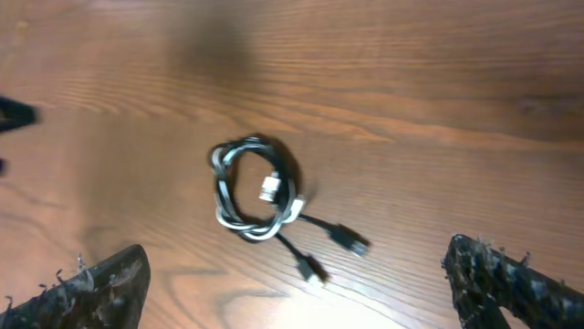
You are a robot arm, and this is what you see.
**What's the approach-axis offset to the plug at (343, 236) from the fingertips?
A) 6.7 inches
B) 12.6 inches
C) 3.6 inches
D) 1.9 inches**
A)

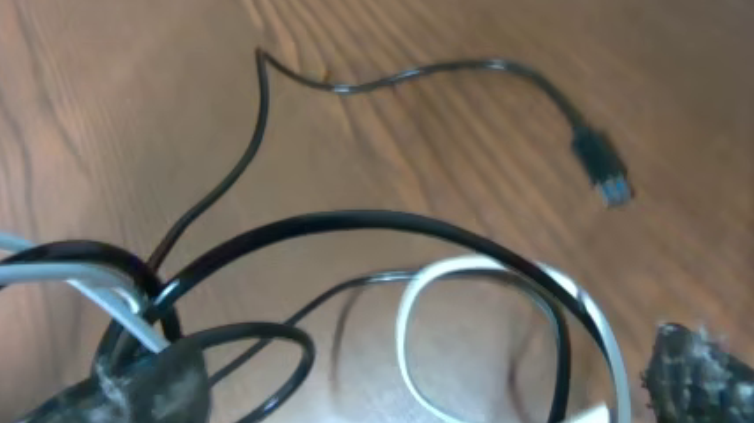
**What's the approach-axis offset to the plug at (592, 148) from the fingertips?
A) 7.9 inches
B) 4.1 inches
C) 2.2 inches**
A)

